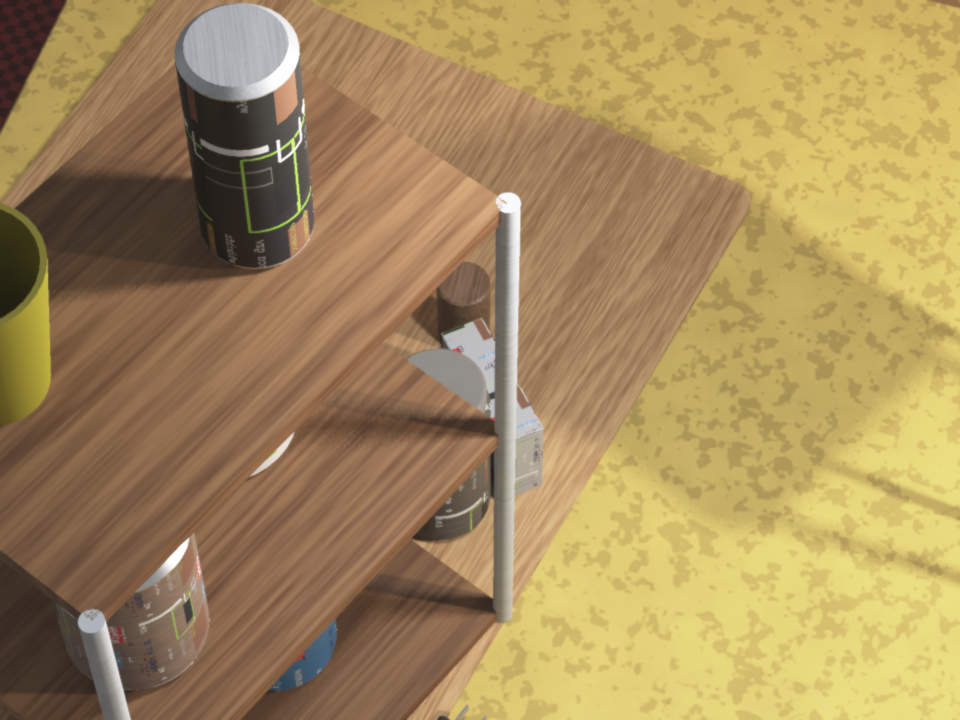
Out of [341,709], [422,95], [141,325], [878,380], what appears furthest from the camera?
[422,95]

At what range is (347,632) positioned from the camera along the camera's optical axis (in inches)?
64.01

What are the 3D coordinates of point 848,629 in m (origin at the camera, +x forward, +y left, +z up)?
(1.641, -0.220, -0.161)

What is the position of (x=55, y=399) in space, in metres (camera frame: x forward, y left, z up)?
(1.231, 0.190, -0.018)

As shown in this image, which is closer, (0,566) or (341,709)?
(0,566)

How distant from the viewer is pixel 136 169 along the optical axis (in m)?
1.299

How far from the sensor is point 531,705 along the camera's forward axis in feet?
5.298

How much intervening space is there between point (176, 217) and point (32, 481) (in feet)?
0.500

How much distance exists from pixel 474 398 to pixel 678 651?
8.01 inches

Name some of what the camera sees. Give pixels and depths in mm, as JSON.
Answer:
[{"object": "cylinder", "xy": [463, 298], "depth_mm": 1697}]

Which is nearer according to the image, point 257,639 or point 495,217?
point 495,217

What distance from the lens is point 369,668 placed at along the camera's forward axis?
161.3 centimetres

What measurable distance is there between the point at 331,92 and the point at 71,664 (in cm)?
31.9

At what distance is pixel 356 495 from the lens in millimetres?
1440

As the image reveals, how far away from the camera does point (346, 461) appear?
145.1cm

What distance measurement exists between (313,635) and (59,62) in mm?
617

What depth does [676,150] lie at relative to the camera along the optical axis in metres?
1.832

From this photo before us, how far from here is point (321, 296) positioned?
126.0 cm
